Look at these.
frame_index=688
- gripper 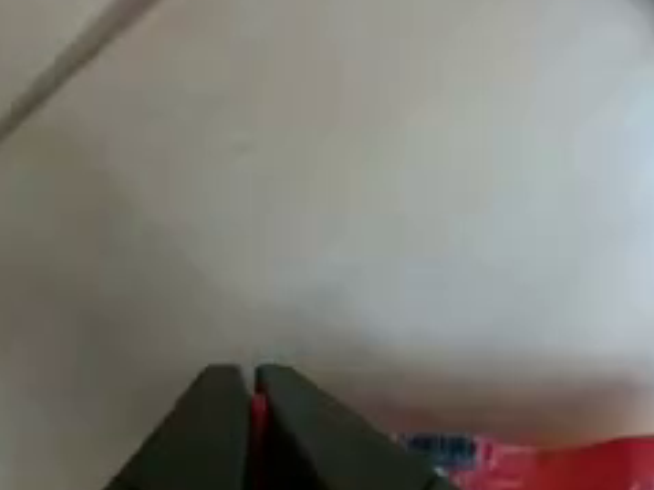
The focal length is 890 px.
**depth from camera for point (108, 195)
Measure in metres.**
0.105 m

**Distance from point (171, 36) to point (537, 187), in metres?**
0.059 m

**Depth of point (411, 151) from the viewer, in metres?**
0.122 m

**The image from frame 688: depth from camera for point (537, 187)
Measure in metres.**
0.134 m

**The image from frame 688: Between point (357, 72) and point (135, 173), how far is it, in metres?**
0.031 m

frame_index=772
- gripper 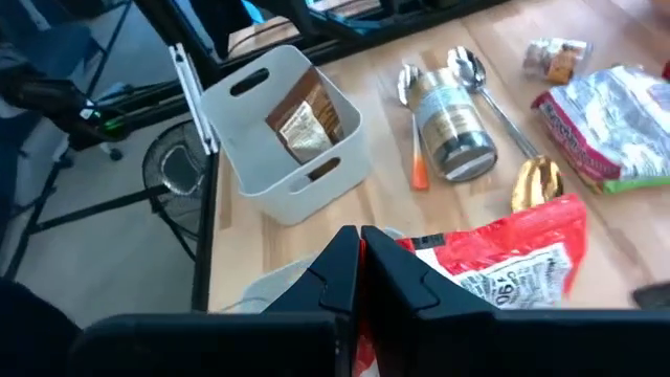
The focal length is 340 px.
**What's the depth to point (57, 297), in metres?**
1.517 m

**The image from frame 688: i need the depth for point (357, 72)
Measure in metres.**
0.114 m

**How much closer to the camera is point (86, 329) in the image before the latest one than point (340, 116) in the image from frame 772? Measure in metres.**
0.260 m

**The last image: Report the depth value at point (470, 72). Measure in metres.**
0.399 m

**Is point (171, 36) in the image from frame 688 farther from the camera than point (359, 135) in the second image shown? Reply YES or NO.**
NO

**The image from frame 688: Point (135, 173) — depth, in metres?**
0.106 m

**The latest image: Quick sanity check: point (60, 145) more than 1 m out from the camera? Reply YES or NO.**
YES

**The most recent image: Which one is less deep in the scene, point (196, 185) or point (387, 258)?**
point (387, 258)

